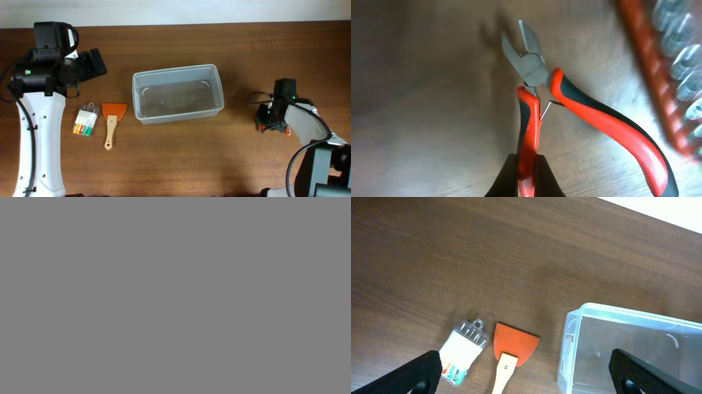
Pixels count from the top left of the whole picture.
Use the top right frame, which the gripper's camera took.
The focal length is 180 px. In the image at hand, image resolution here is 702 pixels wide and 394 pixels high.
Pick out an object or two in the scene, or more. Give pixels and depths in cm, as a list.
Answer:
- red-and-black-handled steel side cutters (533, 70): 9.7 cm

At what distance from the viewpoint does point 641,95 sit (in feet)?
0.348

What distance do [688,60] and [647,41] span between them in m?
0.020

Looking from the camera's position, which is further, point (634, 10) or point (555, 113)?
point (555, 113)

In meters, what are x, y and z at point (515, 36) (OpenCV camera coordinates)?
(-0.005, -0.035, 0.101)

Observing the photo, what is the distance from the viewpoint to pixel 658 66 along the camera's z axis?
93 mm

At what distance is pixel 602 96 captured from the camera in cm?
10.8

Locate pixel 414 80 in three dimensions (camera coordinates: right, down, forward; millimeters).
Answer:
(-70, -11, 112)

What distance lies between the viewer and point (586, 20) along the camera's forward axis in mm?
96

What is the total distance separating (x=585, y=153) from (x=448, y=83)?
101 millimetres

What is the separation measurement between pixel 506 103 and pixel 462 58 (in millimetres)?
38

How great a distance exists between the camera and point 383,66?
0.363 feet

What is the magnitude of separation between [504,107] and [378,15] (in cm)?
9.0

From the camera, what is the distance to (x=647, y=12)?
85 millimetres

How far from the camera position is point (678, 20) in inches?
3.14

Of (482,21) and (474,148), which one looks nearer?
(482,21)

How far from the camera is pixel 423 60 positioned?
108 mm
